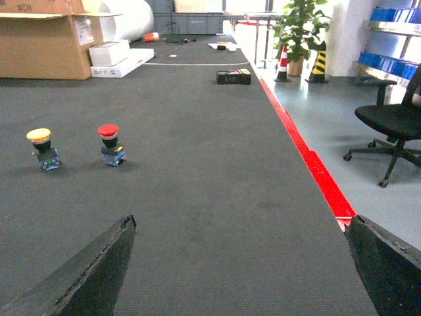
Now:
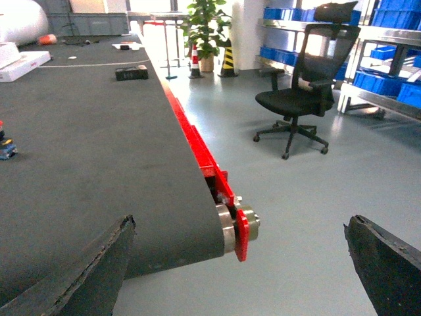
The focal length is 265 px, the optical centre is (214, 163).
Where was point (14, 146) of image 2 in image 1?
[123, 153]
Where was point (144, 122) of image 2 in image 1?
[253, 138]
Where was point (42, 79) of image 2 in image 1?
[146, 76]
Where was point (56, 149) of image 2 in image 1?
[162, 161]
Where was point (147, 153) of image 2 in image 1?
[263, 183]
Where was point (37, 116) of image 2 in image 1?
[143, 118]
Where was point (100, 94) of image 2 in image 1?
[203, 98]
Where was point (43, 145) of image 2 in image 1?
[150, 154]
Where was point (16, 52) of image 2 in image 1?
[127, 50]
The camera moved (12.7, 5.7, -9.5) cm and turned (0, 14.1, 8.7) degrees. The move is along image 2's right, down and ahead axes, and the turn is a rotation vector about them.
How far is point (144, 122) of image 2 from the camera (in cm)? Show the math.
Match in image 1: (253, 138)
Lens distortion: small
Without the rotation = (253, 138) rotated by (0, -14.1, -8.7) degrees = (183, 137)
Disparity in x = 183 - 144 = 39 px
Pixels from centre = 183 - 214 = -31 px
Depth = (focal length · move right - pixels from centre · move ahead) / disparity = (265 · 12.7 - (-31) · (-9.5)) / 39 = (3365.5 - 294.5) / 39 = 3071 / 39 = 78.7 cm
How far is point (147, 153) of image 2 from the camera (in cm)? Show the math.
Match in image 1: (263, 183)
Lens distortion: small
Without the rotation = (263, 183) rotated by (0, -14.1, -8.7) degrees = (200, 180)
Disparity in x = 200 - 147 = 53 px
Pixels from centre = 200 - 214 = -14 px
Depth = (focal length · move right - pixels from centre · move ahead) / disparity = (265 · 12.7 - (-14) · (-9.5)) / 53 = (3365.5 - 133) / 53 = 3232.5 / 53 = 61.0 cm
